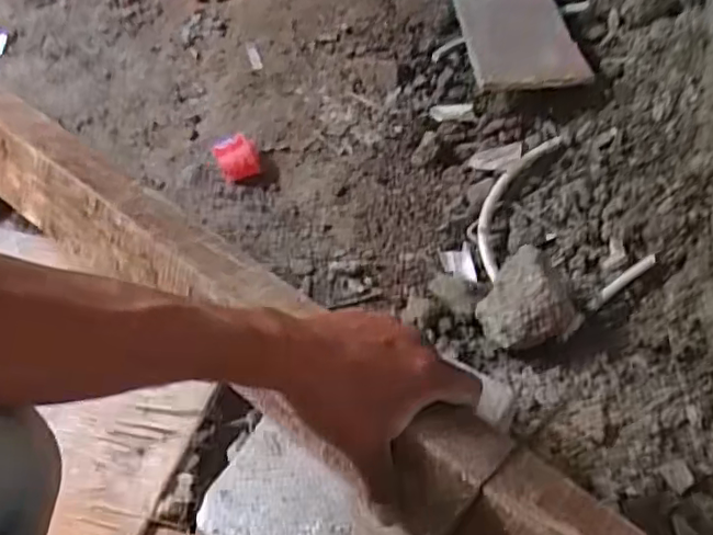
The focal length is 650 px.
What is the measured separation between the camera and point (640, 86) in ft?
2.430

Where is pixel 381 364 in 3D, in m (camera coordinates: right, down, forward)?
(0.014, 0.055, 0.369)

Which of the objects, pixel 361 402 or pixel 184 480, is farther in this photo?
pixel 184 480

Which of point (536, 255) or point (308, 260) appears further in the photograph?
point (308, 260)

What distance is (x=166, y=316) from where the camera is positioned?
0.321 m

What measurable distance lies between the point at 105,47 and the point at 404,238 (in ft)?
1.781

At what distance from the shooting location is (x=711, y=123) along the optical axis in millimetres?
672

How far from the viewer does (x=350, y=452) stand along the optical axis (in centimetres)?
38.1

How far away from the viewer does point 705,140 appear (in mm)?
667

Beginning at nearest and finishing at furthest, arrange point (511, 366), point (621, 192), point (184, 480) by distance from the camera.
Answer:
point (184, 480) < point (511, 366) < point (621, 192)

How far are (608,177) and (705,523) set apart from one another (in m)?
0.343

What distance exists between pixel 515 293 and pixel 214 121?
0.429 meters

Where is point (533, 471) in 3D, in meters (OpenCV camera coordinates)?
(0.101, 0.117, 0.372)

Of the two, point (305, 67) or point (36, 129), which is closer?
point (36, 129)

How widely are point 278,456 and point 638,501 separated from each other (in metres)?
0.266

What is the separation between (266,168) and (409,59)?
0.245 meters

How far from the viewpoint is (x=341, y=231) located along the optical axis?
0.680 m

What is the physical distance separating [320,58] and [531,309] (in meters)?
0.467

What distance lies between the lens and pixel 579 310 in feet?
1.940

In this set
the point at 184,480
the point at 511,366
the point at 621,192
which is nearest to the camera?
the point at 184,480

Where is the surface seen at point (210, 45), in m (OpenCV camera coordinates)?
(-0.192, -0.291, 0.853)

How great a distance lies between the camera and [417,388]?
37.7 centimetres

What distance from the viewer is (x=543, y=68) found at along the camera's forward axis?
28.96 inches
